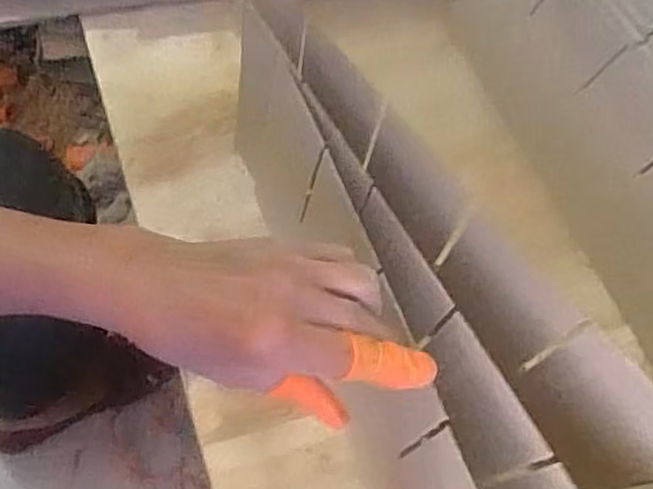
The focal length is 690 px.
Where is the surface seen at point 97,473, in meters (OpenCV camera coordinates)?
(-0.277, 0.276, 0.804)

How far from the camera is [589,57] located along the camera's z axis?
0.57m

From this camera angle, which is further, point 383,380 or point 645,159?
point 645,159

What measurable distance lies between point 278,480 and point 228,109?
321 mm

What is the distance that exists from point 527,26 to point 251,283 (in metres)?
0.43

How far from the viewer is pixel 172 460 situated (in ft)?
2.67

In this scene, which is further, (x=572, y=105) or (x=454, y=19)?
(x=454, y=19)

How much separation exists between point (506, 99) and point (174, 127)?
1.023ft

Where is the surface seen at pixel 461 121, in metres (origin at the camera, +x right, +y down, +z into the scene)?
(0.124, -0.116, 0.663)

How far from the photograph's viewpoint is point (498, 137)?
0.65 meters

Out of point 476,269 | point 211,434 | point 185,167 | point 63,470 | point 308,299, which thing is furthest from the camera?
point 63,470

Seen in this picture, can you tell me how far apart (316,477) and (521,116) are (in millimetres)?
377

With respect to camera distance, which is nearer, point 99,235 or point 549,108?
point 99,235

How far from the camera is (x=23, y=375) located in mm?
708

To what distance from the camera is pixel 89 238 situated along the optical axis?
345 mm

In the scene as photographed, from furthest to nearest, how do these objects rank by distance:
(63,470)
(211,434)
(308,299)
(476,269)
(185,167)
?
1. (63,470)
2. (185,167)
3. (211,434)
4. (476,269)
5. (308,299)

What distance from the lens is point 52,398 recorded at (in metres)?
0.72

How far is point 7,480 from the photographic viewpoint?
2.567 feet

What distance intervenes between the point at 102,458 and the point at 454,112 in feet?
1.86

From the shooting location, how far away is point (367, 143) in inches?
17.85

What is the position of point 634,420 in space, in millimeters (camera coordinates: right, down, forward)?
(158, 92, 386)

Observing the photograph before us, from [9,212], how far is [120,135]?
26.3 cm

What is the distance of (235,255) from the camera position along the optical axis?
0.33 metres
